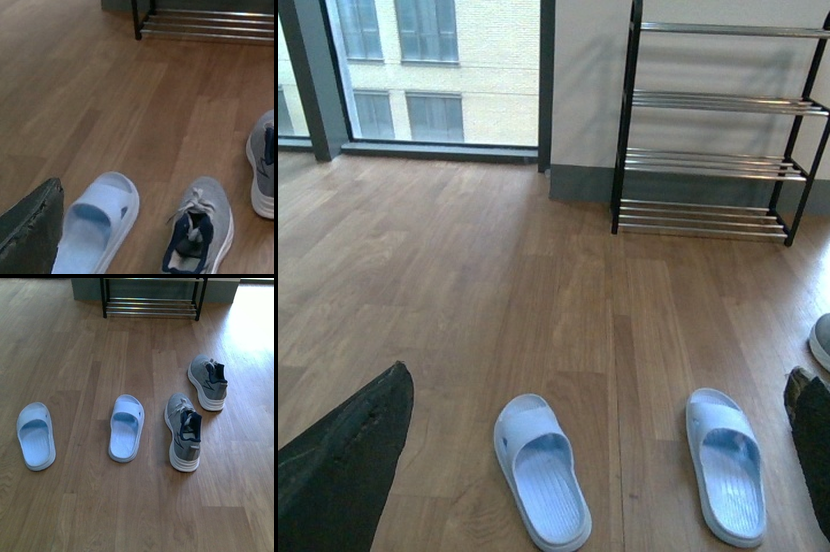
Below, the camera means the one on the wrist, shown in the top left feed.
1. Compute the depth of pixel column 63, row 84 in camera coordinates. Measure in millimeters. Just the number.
1182
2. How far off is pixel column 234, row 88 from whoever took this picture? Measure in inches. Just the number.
42.8
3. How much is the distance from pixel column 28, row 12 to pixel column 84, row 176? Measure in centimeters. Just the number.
99.1
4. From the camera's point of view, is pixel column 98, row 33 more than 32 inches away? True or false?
True
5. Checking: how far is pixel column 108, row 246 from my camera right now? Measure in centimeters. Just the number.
71.5
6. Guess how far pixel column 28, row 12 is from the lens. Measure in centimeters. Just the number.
164.6
